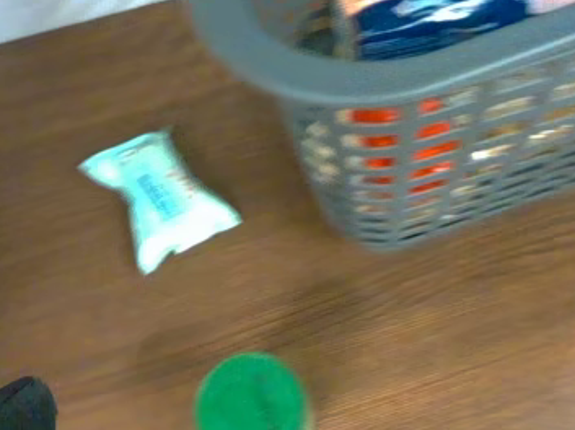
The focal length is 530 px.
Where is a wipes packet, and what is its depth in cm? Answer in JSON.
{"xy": [176, 212], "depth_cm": 44.5}
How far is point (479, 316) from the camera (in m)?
0.423
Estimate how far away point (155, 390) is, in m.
0.411
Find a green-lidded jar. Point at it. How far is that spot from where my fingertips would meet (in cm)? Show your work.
Where the fingertips would meet: pixel (341, 406), depth ≈ 9.5 cm
Green-lidded jar: pixel (253, 404), depth ≈ 32.2 cm
Forward = object depth - fingertip depth = 32.2 - 9.5 = 22.7 cm
Right of the fingertips ≈ -5.6 cm
Down from the fingertips ≈ 7.9 cm
Total distance = √(forward² + right² + down²) = √(22.7² + (-5.6)² + 7.9²) = 24.7 cm
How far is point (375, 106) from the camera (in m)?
0.180
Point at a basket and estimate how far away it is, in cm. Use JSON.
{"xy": [567, 96], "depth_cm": 26.3}
